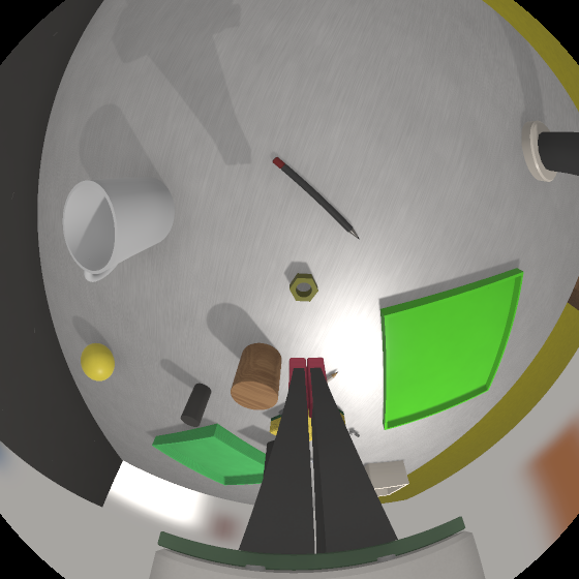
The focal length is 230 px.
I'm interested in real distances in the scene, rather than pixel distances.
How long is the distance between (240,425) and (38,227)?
527mm

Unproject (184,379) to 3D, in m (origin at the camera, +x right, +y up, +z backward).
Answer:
(-0.168, -0.145, -0.319)

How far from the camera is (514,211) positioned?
184mm

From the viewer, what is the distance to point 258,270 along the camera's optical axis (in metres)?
0.237

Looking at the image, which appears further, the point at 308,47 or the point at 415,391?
the point at 415,391

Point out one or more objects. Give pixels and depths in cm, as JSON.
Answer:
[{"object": "ball", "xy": [97, 362], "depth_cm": 25.9}, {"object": "cylinder", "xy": [257, 377], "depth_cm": 22.4}, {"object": "nut", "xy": [303, 294], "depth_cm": 24.0}, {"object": "tray", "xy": [446, 346], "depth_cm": 27.1}, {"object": "mug", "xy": [132, 216], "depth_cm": 14.5}, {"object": "pen", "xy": [315, 195], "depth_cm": 19.6}]

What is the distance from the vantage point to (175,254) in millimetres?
232

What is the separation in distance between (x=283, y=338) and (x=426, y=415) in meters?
0.324

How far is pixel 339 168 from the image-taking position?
190 mm

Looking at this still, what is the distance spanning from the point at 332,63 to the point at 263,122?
3.84 inches

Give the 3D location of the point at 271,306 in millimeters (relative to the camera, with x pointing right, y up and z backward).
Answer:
(-20, -19, -255)

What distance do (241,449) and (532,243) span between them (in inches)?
24.96

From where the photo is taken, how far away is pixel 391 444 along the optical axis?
0.398 meters

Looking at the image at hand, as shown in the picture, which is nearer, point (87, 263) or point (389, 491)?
point (87, 263)

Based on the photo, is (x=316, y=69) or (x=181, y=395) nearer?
(x=316, y=69)

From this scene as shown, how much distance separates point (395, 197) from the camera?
0.198 meters

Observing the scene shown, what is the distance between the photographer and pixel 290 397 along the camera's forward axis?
9.8cm

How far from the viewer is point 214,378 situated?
312 mm
